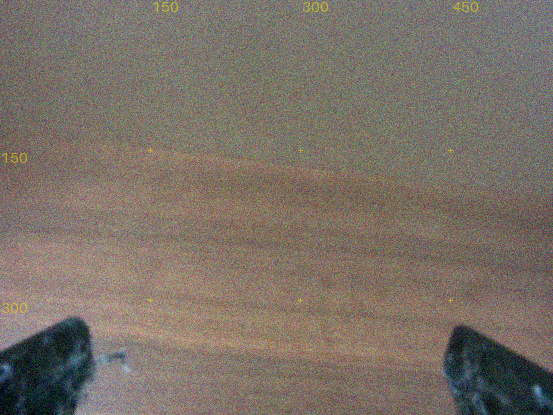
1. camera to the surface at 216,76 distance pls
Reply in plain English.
The distance from the camera to the surface at 216,76 is 56.1 cm.
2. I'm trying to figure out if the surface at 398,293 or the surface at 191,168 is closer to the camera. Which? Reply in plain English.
Between the surface at 398,293 and the surface at 191,168, the lens is nearest to the surface at 398,293.
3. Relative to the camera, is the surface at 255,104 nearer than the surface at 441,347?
no
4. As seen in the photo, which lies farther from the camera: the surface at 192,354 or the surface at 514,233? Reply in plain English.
As for the surface at 192,354 and the surface at 514,233, the farther away is the surface at 514,233.
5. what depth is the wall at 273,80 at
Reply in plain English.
The camera sees the wall at 273,80 at a depth of 56.3 cm.
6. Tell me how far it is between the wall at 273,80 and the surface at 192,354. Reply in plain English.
The estimated distance from the surface at 192,354 to the wall at 273,80 is 41.6 cm.
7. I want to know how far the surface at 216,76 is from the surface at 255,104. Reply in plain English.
A straight line from the surface at 216,76 to the surface at 255,104 would be 7.1 cm long.
